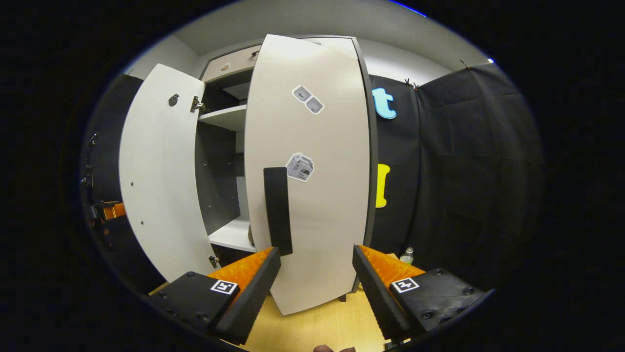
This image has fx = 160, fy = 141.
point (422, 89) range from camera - 87.2 centimetres
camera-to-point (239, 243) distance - 41.1 centimetres
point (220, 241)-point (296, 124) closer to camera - Point (296, 124)
